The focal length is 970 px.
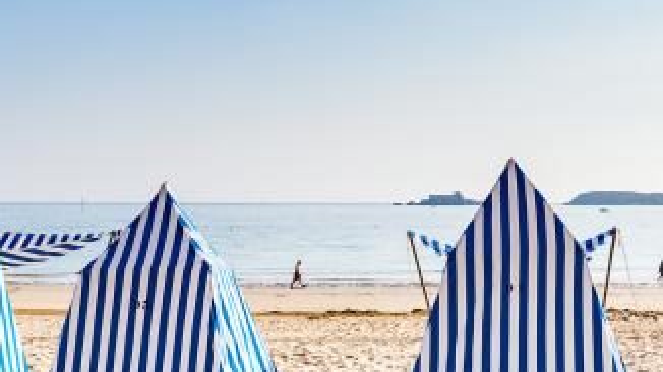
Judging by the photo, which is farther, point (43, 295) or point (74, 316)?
point (43, 295)

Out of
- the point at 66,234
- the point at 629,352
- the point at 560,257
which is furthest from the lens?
the point at 629,352

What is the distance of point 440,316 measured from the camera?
601 cm

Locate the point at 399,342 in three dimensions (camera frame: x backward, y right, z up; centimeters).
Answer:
(-1658, 118, -268)

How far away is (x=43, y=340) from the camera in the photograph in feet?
56.8

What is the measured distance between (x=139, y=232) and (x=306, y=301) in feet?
75.3

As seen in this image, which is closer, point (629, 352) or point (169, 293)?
point (169, 293)

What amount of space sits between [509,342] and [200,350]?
1.98m

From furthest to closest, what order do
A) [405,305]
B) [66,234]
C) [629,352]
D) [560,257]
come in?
[405,305] → [629,352] → [66,234] → [560,257]

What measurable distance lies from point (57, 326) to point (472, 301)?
51.7 ft

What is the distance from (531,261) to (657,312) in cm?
1765

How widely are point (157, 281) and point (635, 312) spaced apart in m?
17.5

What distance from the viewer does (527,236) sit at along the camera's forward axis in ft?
19.3

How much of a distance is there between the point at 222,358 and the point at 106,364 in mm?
773

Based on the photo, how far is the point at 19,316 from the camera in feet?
74.5

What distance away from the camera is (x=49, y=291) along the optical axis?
3158cm

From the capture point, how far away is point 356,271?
51057 millimetres

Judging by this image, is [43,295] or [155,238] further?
[43,295]

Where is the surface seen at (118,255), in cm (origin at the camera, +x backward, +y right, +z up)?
(-657, -138, -45)

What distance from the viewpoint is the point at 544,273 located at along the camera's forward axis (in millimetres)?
5892

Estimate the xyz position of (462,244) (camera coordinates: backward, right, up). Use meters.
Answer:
(-5.94, 0.81, -0.37)

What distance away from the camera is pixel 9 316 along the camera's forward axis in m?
7.76

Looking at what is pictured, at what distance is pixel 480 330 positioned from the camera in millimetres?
5978
